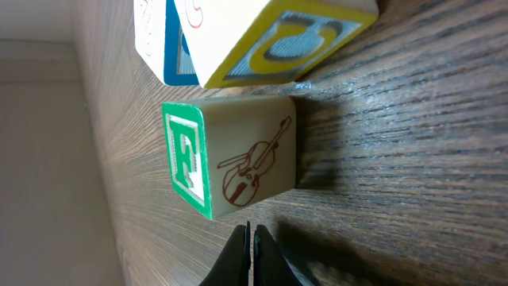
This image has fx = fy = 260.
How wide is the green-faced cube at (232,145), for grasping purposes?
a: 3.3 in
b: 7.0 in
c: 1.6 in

c

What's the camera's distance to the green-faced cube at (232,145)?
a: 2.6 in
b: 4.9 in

a

